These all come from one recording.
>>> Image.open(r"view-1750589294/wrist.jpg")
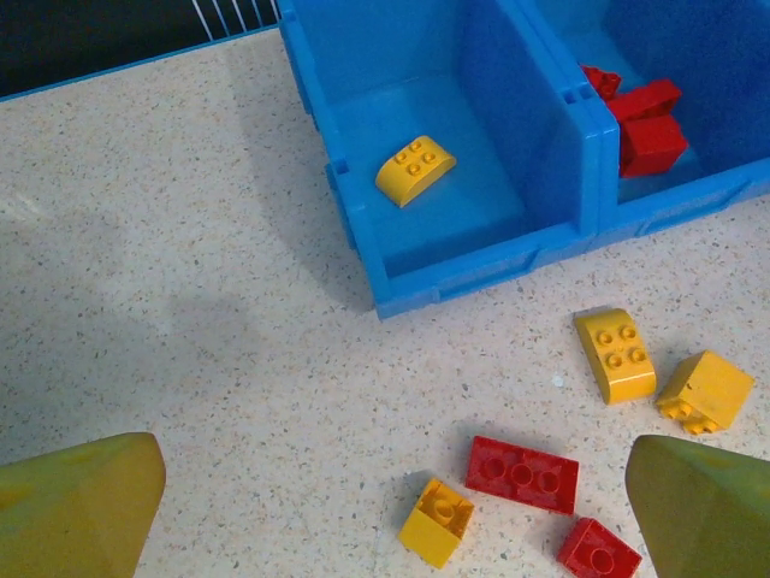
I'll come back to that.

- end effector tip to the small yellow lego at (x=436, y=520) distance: 21.2 cm.
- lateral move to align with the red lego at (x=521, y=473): Right: 8.0 cm.
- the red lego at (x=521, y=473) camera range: 28.5 cm.
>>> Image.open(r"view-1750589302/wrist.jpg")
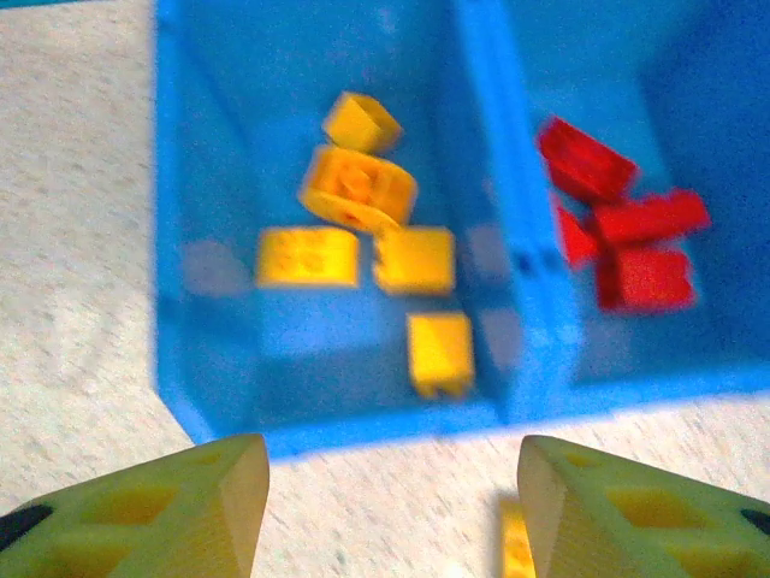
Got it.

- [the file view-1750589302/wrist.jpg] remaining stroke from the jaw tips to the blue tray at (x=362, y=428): 9.9 cm.
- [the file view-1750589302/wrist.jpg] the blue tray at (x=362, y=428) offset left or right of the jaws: Left: 1.4 cm.
